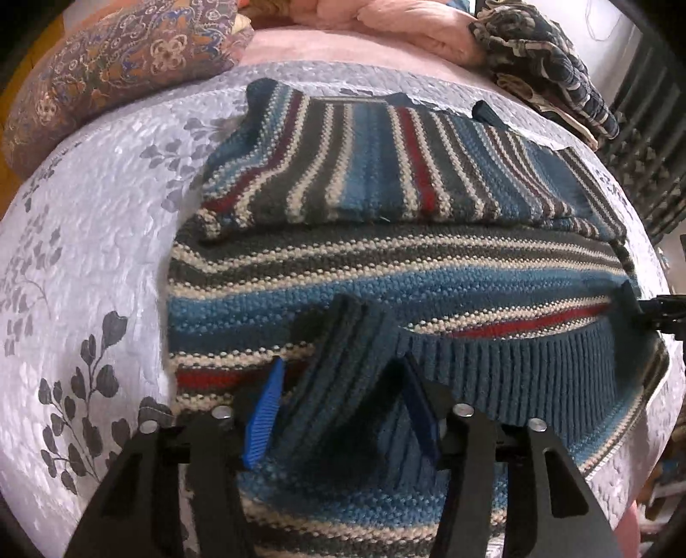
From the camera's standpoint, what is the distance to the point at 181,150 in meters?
0.195

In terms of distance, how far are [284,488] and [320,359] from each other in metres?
0.065

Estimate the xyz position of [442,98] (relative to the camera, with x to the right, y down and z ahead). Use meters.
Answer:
(0.159, -0.306, 0.311)

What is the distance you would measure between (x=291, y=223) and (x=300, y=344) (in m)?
0.067

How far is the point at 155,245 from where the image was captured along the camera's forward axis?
149 millimetres

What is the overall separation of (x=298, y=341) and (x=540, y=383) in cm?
14.7

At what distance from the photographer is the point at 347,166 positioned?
158mm

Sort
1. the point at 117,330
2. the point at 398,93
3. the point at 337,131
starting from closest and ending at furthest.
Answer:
the point at 117,330, the point at 337,131, the point at 398,93

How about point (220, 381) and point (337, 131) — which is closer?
point (220, 381)

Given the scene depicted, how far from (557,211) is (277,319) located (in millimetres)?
247

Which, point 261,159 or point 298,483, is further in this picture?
point 261,159

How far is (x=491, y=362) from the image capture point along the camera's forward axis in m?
0.126

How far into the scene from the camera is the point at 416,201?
151mm

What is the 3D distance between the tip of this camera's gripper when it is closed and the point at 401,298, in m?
0.046

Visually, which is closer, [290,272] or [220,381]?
[220,381]

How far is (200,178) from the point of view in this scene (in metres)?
0.181

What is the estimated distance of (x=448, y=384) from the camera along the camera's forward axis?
12.0 cm

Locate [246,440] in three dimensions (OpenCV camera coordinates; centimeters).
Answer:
(-2.8, 4.4, 6.5)

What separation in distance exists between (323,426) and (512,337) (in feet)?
0.408

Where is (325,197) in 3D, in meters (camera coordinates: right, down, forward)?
(-0.009, -0.054, 0.142)

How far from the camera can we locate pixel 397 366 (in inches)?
4.71

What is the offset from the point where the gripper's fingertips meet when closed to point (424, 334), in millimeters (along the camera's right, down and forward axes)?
(43, -13, 1)

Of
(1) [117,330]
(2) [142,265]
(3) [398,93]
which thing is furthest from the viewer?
(3) [398,93]

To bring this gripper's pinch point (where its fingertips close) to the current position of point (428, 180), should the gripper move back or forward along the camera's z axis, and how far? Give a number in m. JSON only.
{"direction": "forward", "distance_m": 0.031}

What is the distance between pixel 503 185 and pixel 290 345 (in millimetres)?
202

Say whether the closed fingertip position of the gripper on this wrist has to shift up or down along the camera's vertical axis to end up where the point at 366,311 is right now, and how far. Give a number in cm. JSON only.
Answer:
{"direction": "up", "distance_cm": 2.6}

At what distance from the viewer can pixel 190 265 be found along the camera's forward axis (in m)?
0.128
